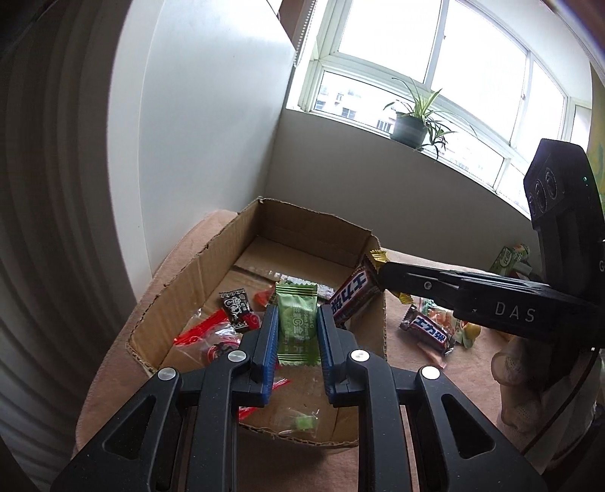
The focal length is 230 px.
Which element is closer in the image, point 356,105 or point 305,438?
point 305,438

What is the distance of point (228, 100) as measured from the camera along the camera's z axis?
0.273 meters

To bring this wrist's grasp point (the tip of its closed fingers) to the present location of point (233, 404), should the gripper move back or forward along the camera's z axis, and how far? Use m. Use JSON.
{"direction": "back", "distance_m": 0.066}

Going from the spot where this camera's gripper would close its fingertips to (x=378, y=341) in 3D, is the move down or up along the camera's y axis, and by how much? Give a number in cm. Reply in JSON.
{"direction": "down", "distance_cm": 3.8}

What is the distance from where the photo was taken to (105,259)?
0.496 feet

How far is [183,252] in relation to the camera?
0.259 metres

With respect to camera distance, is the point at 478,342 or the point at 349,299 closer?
the point at 349,299

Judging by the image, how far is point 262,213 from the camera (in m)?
0.319

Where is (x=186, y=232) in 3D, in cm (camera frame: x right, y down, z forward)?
(-15.0, -2.6, 28.8)

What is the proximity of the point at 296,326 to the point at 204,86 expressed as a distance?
0.852 feet

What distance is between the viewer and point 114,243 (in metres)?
0.139

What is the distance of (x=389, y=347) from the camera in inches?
9.20

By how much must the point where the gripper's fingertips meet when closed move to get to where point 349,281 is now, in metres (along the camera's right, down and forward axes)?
(0.051, -0.004, 0.099)

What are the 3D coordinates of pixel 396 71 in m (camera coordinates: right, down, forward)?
(0.622, -1.142, 1.052)

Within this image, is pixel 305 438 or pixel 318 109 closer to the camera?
pixel 305 438

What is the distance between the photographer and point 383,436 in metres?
0.043

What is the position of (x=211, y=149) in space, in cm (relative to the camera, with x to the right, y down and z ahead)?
(-12.1, -14.1, 28.6)

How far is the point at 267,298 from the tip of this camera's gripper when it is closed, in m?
0.112

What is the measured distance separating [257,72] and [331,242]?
1.097ft

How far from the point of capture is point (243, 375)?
0.073 meters

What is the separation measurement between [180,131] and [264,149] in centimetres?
44.8

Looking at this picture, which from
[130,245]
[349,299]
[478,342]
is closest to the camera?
[130,245]

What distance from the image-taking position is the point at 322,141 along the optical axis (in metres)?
0.685

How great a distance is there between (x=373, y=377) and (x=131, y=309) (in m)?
0.224

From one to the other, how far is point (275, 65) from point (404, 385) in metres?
0.585

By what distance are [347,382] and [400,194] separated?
797 millimetres

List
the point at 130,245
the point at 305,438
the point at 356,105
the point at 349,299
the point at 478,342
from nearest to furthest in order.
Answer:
the point at 305,438 < the point at 130,245 < the point at 349,299 < the point at 478,342 < the point at 356,105
